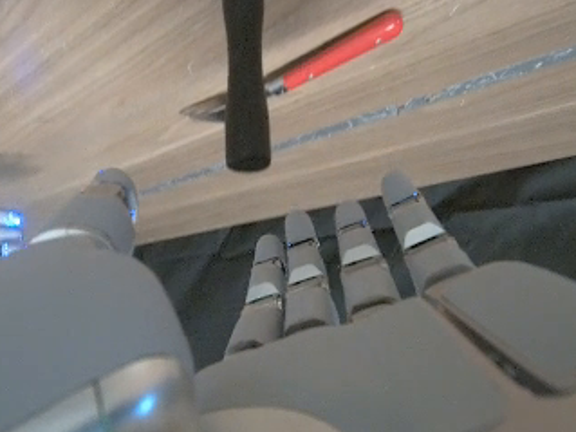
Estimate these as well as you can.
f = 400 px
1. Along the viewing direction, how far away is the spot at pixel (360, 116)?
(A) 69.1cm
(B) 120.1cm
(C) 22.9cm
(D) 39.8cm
(D)
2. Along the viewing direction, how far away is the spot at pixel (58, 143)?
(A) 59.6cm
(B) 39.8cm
(B)
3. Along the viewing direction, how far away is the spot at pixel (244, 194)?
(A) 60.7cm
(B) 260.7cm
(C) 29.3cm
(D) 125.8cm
(A)
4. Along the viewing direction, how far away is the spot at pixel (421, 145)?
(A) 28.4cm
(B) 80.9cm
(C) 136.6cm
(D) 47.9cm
(D)
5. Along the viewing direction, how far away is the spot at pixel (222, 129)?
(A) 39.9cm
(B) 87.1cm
(A)
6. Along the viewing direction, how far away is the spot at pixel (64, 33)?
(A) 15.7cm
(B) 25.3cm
(B)
